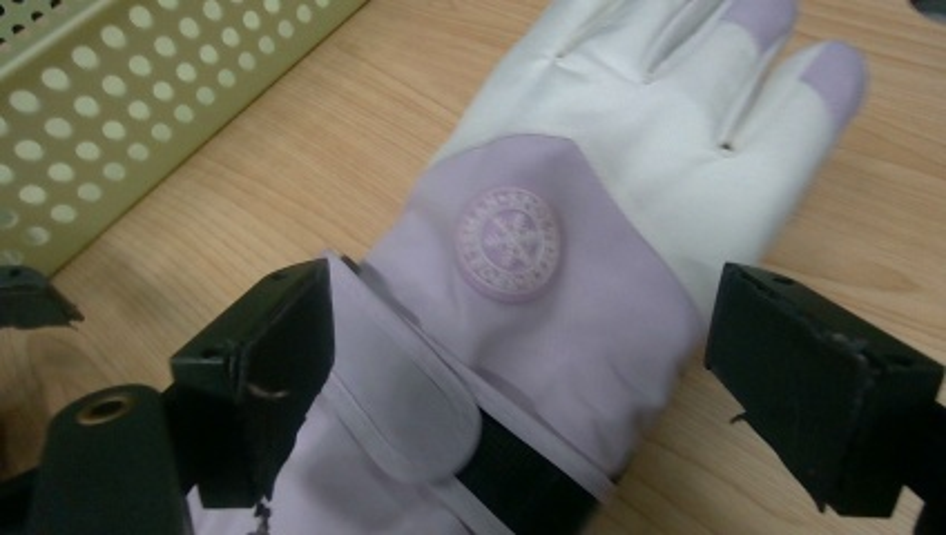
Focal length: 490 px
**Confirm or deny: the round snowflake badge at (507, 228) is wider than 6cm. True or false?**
false

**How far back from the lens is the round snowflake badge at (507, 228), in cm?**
approximately 12.2cm

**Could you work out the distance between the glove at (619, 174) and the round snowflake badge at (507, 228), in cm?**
approximately 3.5cm

